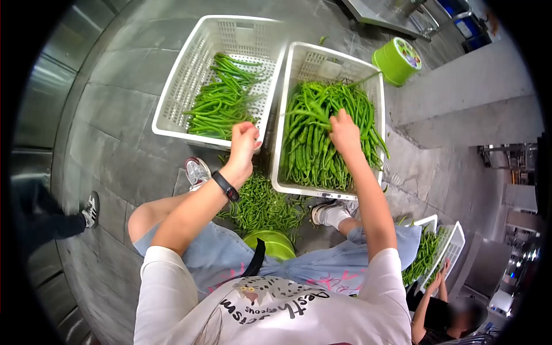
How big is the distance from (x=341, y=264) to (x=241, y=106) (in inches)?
27.46

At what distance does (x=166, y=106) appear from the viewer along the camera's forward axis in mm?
490

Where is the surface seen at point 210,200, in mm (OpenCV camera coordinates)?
(-123, 40, 291)

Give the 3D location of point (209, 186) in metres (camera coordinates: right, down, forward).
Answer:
(-0.127, 0.016, 0.299)

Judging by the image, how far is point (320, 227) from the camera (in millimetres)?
837

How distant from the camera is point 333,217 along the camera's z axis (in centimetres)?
71.4

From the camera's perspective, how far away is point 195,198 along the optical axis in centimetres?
28.2

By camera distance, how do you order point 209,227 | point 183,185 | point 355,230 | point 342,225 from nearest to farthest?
point 209,227 < point 355,230 < point 342,225 < point 183,185

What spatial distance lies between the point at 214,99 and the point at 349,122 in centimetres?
53.6

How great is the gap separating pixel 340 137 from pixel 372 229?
0.227 meters

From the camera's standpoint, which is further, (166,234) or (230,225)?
(230,225)

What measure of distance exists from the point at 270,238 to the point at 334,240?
36.0cm

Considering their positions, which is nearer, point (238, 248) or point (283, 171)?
point (238, 248)

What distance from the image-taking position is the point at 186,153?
74.8 cm

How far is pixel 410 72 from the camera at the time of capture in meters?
0.683

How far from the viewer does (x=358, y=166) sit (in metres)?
0.385

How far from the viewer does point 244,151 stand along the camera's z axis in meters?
0.320

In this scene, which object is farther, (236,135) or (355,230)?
(355,230)

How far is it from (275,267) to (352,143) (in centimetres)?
39.9

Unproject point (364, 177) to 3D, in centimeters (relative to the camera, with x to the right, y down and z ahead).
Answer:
(19.3, 0.0, 37.2)

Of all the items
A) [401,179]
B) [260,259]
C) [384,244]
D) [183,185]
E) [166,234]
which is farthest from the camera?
[401,179]

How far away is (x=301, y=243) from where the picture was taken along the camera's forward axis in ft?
2.701

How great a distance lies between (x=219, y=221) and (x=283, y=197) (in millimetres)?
319
